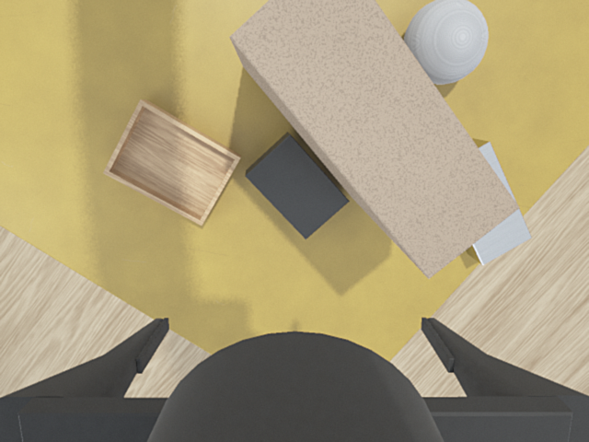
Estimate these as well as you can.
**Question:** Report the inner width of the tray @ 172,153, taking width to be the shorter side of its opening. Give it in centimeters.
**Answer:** 6.5 centimeters

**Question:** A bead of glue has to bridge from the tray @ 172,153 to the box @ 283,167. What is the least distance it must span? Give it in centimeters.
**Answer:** 1.1 centimeters

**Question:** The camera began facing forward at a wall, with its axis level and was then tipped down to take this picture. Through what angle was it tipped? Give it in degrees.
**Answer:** 73 degrees

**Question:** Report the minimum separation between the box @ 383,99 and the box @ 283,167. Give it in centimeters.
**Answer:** 0.4 centimeters

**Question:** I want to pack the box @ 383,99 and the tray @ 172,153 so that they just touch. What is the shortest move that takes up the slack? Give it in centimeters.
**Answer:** 5.4 centimeters

